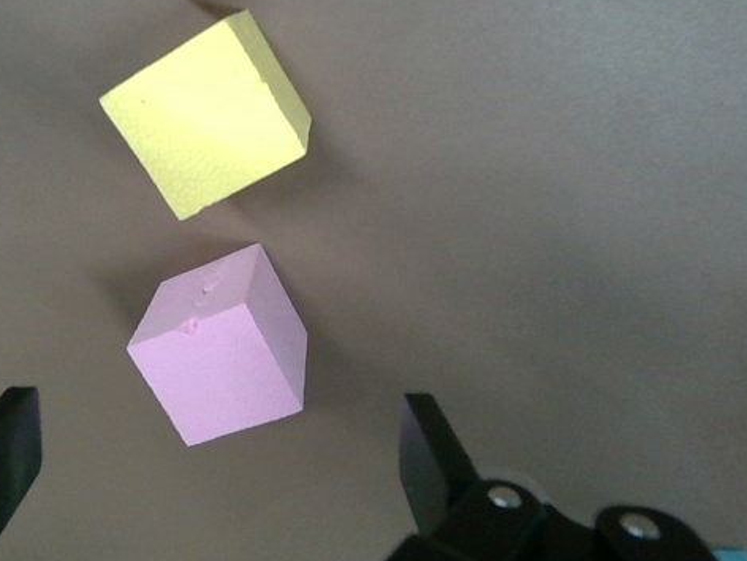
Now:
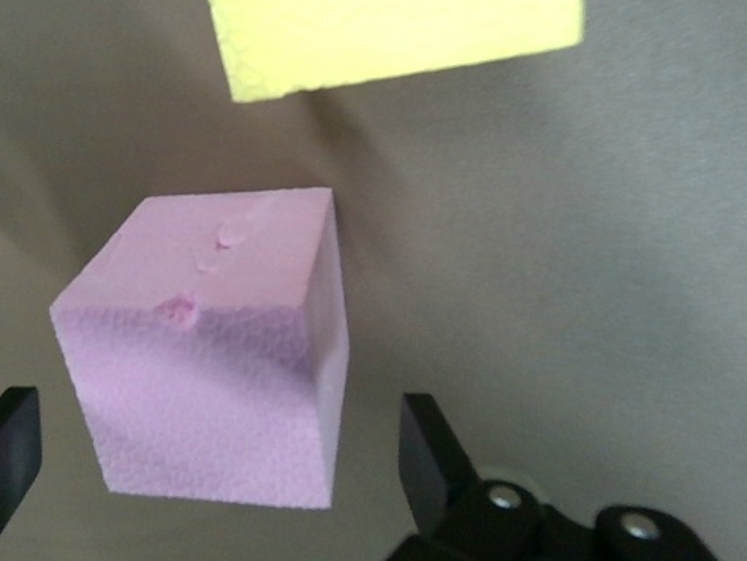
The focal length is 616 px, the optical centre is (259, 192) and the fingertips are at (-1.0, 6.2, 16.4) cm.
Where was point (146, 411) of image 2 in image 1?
[190, 388]
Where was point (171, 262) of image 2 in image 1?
[181, 307]
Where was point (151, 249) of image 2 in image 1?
[170, 306]
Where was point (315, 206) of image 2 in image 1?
[251, 254]
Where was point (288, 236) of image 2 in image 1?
[238, 274]
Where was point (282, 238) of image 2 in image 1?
[235, 276]
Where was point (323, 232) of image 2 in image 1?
[256, 265]
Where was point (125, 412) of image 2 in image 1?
[180, 393]
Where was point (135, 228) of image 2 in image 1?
[160, 298]
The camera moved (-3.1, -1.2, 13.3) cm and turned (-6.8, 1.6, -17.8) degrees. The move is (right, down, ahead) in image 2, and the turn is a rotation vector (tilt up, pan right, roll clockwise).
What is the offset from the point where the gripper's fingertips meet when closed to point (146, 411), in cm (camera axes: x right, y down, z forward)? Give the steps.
Same point in image 1: (190, 388)
Lens distortion: small
With the camera's turn undone = (190, 388) rotated by (6.8, -1.6, 17.8) degrees = (131, 280)
Disparity in y = 280 - 411 = -131 px
Pixels from centre = 280 - 192 = 88 px
Depth = (focal length · move down - pixels from centre · move ahead) / disparity = (616 · (-1.2) - 88 · 13.3) / (-131) = (-739.2 - 1170.4) / (-131) = -1909.6 / (-131) = 14.6 cm
Right of the camera = (x - centre x) · depth / focal length = (146 - 259) · 14.6 / 616 = -2.7 cm
Down from the camera = (y - centre y) · depth / focal length = (411 - 192) · 14.6 / 616 = 5.2 cm
Offset = (right, down, depth) - fingertips = (-2.7, 5.2, 14.6) - (-1.0, 6.2, 16.4) = (-1.7, -1.0, -1.8) cm
If I closed now, would that point be between the fingertips? maybe
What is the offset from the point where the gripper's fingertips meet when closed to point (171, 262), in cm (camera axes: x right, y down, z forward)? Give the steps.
Same point in image 1: (181, 307)
Lens distortion: small
With the camera's turn undone = (181, 307) rotated by (6.8, -1.6, 17.8) degrees = (145, 203)
Disparity in y = 203 - 262 = -59 px
Pixels from centre = 203 - 192 = 11 px
Depth = (focal length · move down - pixels from centre · move ahead) / disparity = (616 · (-1.2) - 11 · 13.3) / (-59) = (-739.2 - 146.3) / (-59) = -885.5 / (-59) = 15.0 cm
Right of the camera = (x - centre x) · depth / focal length = (171 - 259) · 15.0 / 616 = -2.1 cm
Down from the camera = (y - centre y) · depth / focal length = (262 - 192) · 15.0 / 616 = 1.7 cm
Offset = (right, down, depth) - fingertips = (-2.1, 1.7, 15.0) - (-1.0, 6.2, 16.4) = (-1.1, -4.5, -1.4) cm
If I closed now, would that point be between the fingertips? no
